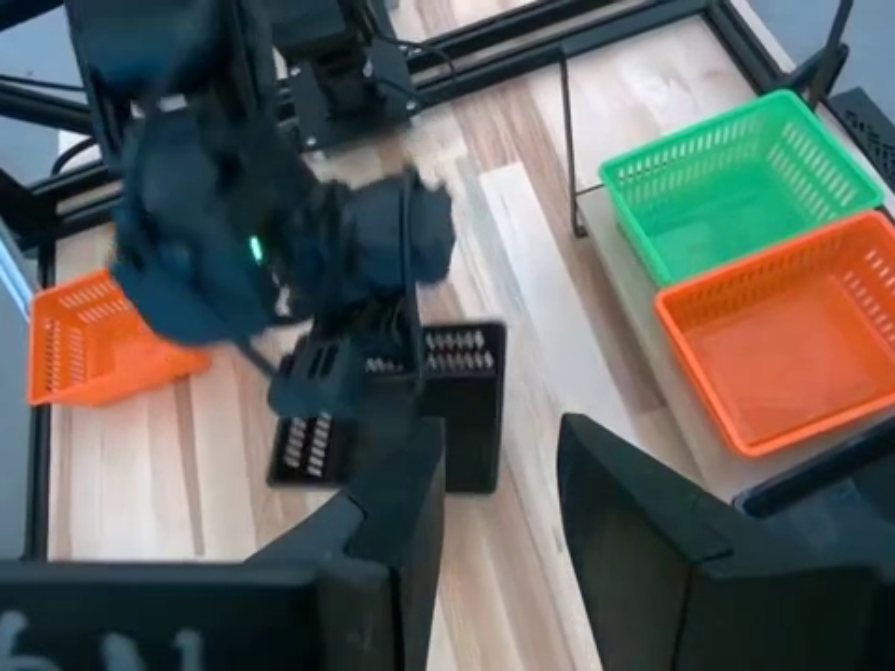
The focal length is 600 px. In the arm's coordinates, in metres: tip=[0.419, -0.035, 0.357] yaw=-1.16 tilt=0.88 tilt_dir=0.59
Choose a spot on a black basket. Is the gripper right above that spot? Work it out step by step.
Black basket: pixel (321, 450)
Spot straight below the gripper: (567, 603)
Error right in the picture ≈ -0.181 m
Error up in the picture ≈ 0.112 m
Picture right, in the arm's axes = (cos(yaw), sin(yaw)) = (cos(-1.16), sin(-1.16)) = (0.399, -0.917)
Picture up, in the arm's axes = (-sin(yaw), cos(yaw)) = (0.917, 0.399)
Move = error right × picture right + error up × picture up = -0.181 × (0.399, -0.917) + 0.112 × (0.917, 0.399) = (0.030, 0.211) m
New position = tip + move = (0.419, -0.035) + (0.030, 0.211) = (0.449, 0.176) m
Length of the move = √(0.030² + 0.211²) = 0.213 m
Lined up (within 0.02 m)? 0.213 ≥ 0.02, so no
